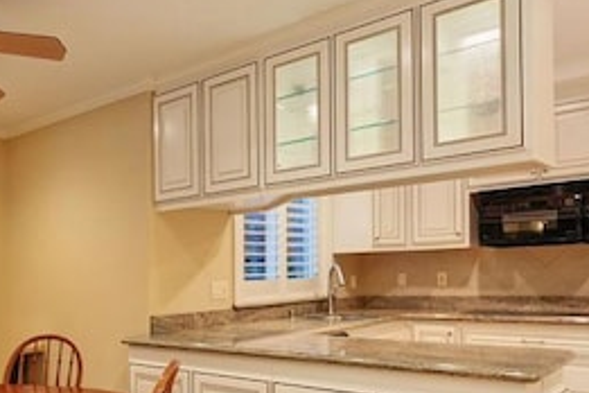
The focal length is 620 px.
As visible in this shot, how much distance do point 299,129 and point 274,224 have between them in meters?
1.49

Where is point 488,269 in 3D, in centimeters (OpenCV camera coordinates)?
(141, 60, 531)

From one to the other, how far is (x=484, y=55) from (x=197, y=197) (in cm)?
149

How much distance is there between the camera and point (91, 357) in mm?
3681

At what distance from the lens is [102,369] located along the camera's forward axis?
3623 mm

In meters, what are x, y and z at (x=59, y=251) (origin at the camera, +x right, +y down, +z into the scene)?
(-1.57, 0.36, 3.96)

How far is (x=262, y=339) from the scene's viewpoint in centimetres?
323

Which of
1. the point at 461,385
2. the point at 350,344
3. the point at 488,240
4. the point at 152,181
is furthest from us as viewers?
the point at 488,240

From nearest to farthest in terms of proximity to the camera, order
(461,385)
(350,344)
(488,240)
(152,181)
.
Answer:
(461,385)
(350,344)
(152,181)
(488,240)

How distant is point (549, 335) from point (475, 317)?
0.44m

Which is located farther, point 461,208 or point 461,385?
point 461,208

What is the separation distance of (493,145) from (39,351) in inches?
111

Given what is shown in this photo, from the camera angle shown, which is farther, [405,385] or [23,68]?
[23,68]

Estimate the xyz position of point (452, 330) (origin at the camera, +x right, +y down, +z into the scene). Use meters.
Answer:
(1.05, 0.97, 4.75)

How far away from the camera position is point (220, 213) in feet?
13.2

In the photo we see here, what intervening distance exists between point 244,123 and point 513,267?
9.19 ft

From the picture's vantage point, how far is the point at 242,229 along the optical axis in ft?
13.8

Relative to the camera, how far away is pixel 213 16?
2920mm

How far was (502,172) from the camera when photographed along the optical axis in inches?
112

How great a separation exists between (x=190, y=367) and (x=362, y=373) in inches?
36.9

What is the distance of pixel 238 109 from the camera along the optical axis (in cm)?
336

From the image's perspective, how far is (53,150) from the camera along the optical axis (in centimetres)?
410

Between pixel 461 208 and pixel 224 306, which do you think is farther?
pixel 461 208
